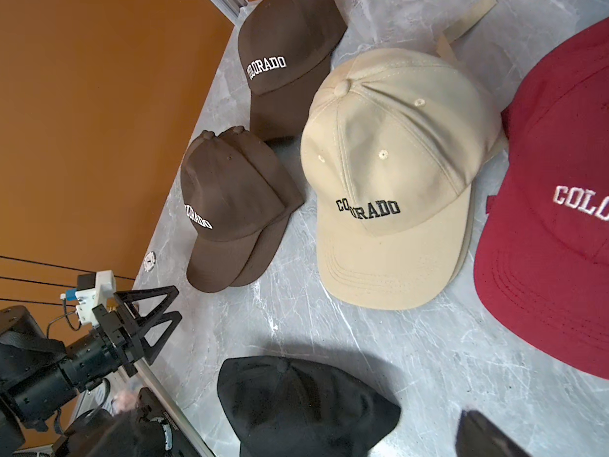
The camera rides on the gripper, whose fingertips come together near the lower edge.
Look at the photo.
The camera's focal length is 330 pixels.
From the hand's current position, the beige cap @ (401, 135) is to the right.
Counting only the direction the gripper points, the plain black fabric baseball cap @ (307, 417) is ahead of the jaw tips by 16 cm.
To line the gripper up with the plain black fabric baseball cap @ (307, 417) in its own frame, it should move 1 cm to the right and 20 cm down.
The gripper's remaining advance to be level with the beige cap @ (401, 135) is 25 cm.
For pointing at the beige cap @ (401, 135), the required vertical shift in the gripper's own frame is up.
